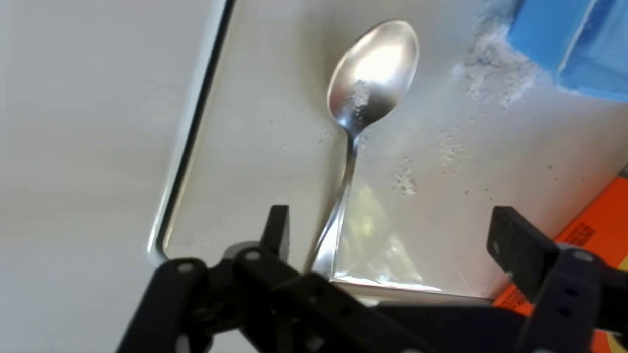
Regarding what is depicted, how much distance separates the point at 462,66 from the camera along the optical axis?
0.176 m

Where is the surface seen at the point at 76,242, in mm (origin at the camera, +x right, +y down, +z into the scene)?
(-112, 31, 178)

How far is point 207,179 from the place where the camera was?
0.179m

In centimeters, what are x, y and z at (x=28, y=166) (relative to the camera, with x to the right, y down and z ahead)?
(-11.5, -0.4, 15.2)

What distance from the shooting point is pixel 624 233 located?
9.65 inches

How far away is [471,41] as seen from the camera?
0.558 feet

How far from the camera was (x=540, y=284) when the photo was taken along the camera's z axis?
0.413 ft

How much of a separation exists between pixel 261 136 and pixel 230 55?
0.127 ft

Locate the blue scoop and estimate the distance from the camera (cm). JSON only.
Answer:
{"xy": [595, 43], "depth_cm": 18.3}

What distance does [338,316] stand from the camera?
3.26 inches

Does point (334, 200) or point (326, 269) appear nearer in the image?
point (334, 200)

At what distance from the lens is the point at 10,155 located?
148 millimetres

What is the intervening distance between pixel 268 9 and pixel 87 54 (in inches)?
2.66

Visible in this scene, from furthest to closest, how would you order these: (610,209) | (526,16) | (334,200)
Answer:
(610,209), (334,200), (526,16)

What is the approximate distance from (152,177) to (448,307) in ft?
0.444

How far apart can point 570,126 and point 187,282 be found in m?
0.225

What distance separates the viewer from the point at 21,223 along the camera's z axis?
16.5 centimetres

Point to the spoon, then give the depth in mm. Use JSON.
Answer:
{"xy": [355, 124], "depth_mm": 176}

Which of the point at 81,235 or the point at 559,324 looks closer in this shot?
the point at 559,324
